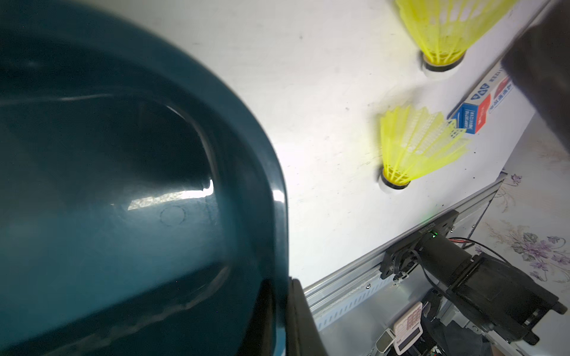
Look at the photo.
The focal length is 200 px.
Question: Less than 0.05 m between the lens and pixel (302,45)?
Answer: No

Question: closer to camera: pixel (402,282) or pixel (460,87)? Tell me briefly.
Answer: Going with pixel (460,87).

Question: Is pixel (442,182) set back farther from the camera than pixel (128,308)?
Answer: Yes

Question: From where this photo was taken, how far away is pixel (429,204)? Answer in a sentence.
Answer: I'd say 0.324 m.

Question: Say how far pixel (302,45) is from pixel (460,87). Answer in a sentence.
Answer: I get 0.208 m.

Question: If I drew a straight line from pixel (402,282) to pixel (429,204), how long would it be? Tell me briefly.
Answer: Just about 0.219 m.

